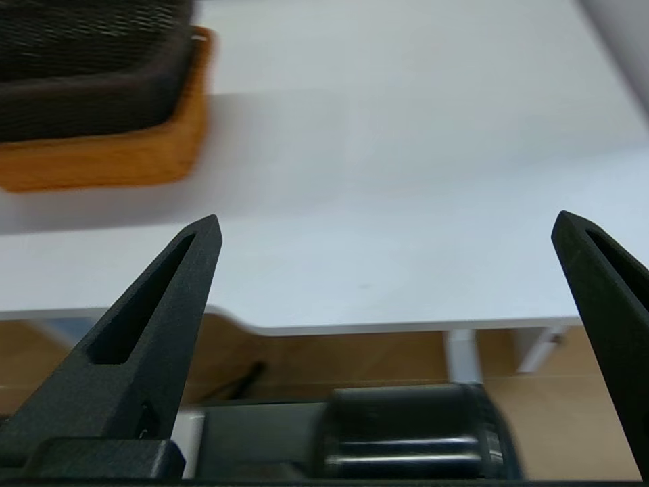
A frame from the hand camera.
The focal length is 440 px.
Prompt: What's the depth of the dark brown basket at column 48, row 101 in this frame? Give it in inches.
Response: Approximately 15.4 inches.

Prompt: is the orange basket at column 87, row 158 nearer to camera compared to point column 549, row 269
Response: no

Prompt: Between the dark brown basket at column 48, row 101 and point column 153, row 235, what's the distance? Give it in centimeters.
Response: I get 14.5 centimeters.

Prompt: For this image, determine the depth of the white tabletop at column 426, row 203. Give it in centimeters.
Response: I'd say 41.4 centimeters.

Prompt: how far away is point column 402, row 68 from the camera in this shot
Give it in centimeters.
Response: The depth is 55.4 centimeters.

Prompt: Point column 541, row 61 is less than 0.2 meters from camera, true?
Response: no

